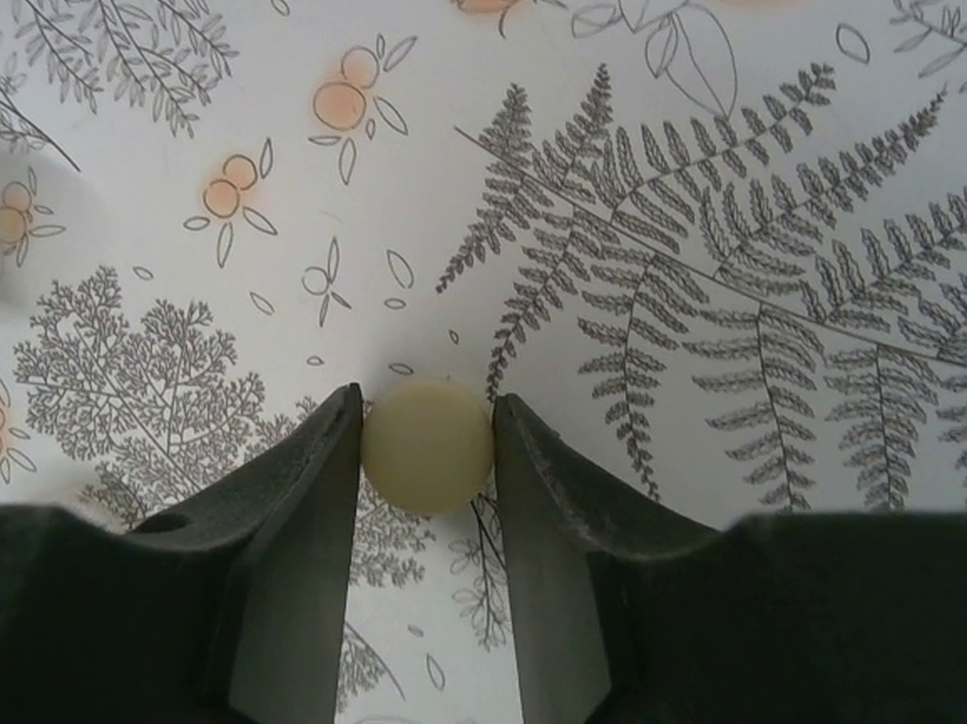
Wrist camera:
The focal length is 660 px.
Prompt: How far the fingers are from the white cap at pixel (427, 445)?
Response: Roughly 12 mm.

